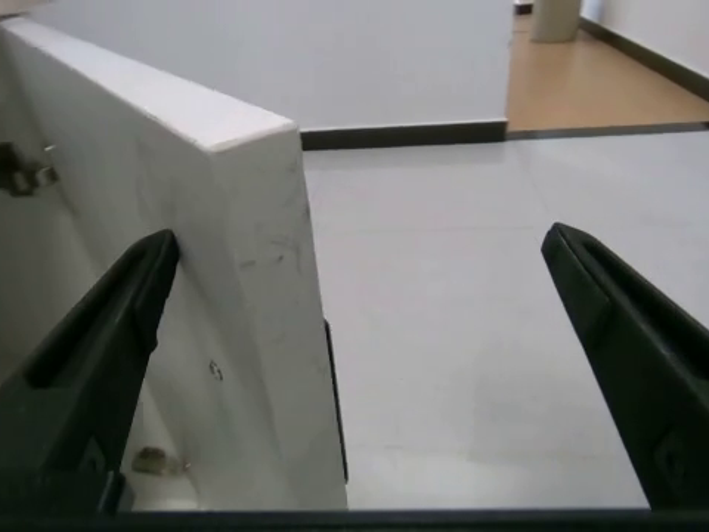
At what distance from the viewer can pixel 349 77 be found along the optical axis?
55.58 inches

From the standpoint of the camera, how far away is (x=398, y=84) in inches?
56.49

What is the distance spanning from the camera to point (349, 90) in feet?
4.724

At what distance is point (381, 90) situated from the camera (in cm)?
144.4

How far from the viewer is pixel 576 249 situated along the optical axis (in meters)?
0.113
